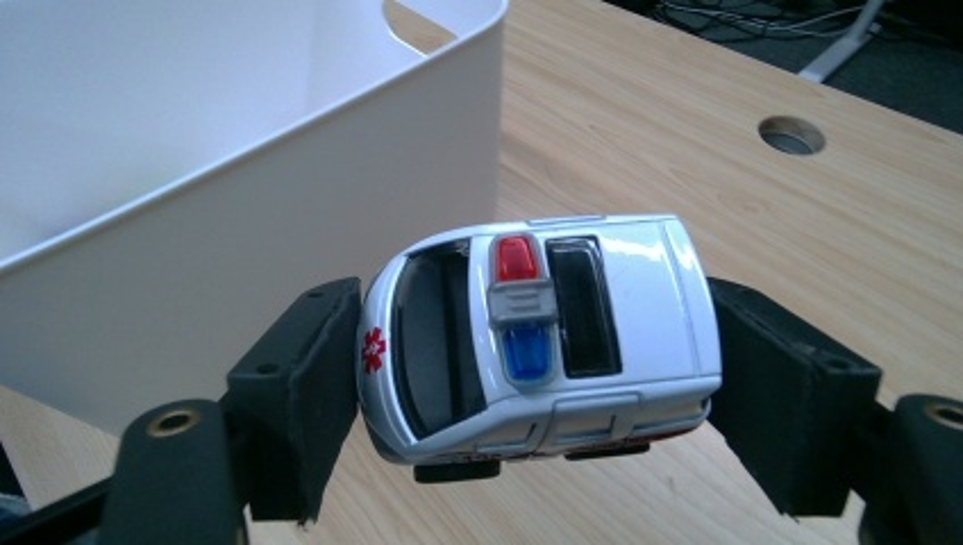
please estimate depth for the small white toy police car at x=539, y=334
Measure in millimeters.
Estimated at 74 mm.
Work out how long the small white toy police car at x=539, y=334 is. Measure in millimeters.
Roughly 60 mm at its longest.
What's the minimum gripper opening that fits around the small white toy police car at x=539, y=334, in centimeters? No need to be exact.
Somewhere near 4 cm.
